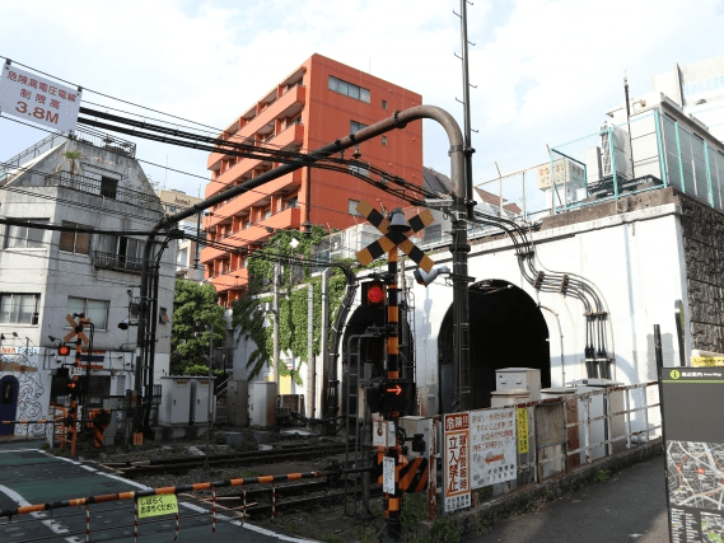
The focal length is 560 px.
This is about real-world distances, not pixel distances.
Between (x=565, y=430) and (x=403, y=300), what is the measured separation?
11517 millimetres

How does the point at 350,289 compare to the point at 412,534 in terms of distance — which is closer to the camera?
the point at 412,534

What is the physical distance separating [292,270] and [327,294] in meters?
5.03

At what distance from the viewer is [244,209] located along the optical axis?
50.1m

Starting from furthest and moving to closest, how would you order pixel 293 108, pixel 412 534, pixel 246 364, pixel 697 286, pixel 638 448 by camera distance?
pixel 293 108 > pixel 246 364 > pixel 697 286 > pixel 638 448 > pixel 412 534

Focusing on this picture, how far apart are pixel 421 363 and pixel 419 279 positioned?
10982mm

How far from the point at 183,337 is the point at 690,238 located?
30114mm

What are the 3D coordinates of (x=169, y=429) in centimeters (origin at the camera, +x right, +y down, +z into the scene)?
(-707, 581, 2070)

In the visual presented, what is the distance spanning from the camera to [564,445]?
10.7m

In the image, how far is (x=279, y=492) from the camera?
11.2 m

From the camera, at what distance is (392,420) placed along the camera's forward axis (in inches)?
302

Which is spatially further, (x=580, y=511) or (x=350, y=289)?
(x=350, y=289)

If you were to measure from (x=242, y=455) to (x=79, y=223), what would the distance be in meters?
18.5

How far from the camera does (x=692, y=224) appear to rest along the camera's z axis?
16327 mm

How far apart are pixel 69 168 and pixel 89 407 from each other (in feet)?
49.4

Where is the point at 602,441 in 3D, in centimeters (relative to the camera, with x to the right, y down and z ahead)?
(515, 365, 1192)

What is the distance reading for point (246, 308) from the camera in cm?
3640

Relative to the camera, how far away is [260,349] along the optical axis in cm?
3394

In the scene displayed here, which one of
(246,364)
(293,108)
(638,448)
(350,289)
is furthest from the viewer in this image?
(293,108)

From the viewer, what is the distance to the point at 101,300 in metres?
29.2

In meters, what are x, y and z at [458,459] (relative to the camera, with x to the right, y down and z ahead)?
(1.43, 2.79, 8.28)

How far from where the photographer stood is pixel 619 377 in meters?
16.2

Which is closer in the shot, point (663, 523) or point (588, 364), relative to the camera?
point (663, 523)
